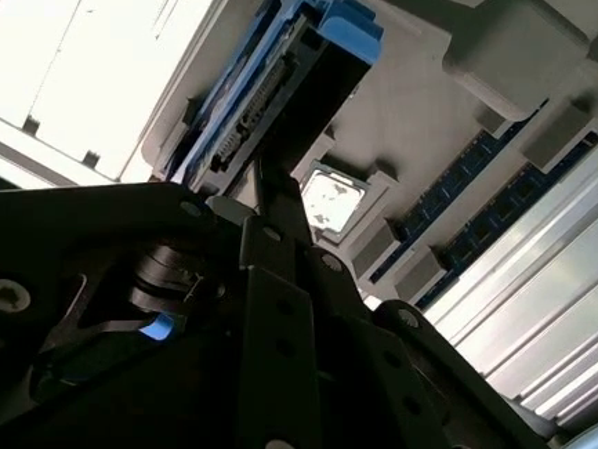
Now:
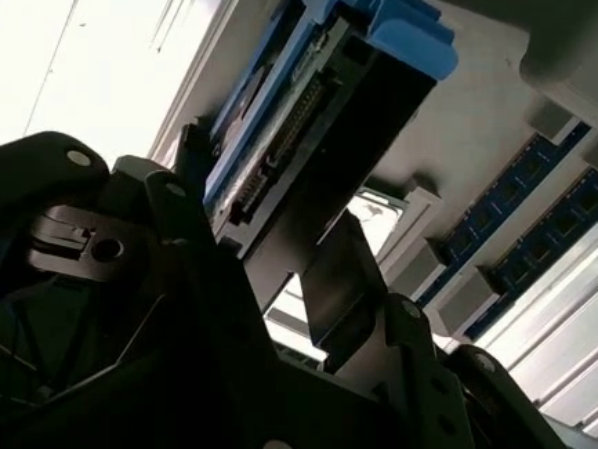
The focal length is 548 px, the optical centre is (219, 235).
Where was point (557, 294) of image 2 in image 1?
[500, 276]
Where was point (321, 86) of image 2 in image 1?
[284, 65]
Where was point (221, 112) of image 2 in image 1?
[210, 94]
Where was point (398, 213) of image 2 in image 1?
[361, 193]
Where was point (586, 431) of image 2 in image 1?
[523, 404]
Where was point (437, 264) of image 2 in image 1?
[393, 240]
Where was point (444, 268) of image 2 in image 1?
[398, 244]
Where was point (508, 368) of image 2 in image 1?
[457, 342]
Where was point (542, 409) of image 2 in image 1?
[487, 380]
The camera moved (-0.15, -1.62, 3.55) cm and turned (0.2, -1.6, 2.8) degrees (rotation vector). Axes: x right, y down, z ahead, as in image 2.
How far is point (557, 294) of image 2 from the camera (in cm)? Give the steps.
In image 1: (500, 276)
Lens distortion: small
With the camera's turn undone = (500, 276) rotated by (-0.2, 1.6, -2.8) degrees = (521, 264)
Disparity in x = 521 - 557 = -36 px
Pixels from centre = 521 - 219 = 302 px
Depth = (focal length * move right - pixels from centre * move ahead) / disparity = (548 * (-0.15) - 302 * 3.55) / (-36) = (-82.2 - 1072.1) / (-36) = -1154.3 / (-36) = 32.1 cm
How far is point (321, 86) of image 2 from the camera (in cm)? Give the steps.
In image 1: (284, 65)
Lens distortion: small
With the camera's turn undone = (284, 65) rotated by (-0.2, 1.6, -2.8) degrees = (291, 63)
Disparity in x = 291 - 321 = -30 px
Pixels from centre = 291 - 219 = 72 px
Depth = (focal length * move right - pixels from centre * move ahead) / disparity = (548 * (-0.15) - 72 * 3.55) / (-30) = (-82.2 - 255.6) / (-30) = -337.8 / (-30) = 11.3 cm
